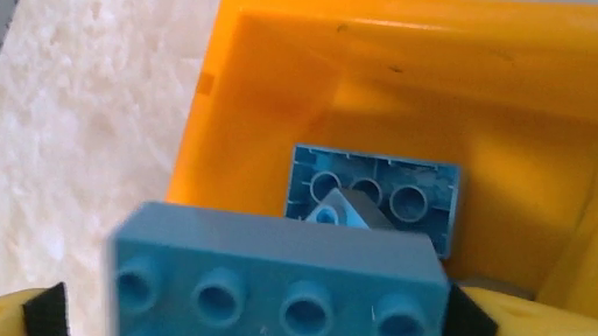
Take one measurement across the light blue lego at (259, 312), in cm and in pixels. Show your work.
Physical span ≈ 6.2 cm
Edge pixels: (109, 294), (441, 335)
Apparent span = √((441 - 109)² + (335 - 294)²) = 335 px
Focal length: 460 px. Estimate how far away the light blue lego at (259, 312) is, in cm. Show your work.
Depth = focal length · physical span / apparent span = 460 · 6.2 / 335 = 8.5 cm
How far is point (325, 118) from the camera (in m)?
0.197
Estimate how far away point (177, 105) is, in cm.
26.3
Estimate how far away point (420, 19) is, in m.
0.112
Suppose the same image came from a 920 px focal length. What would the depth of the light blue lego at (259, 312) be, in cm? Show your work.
Depth = focal length · physical span / apparent span = 920 · 6.2 / 335 = 17.0 cm
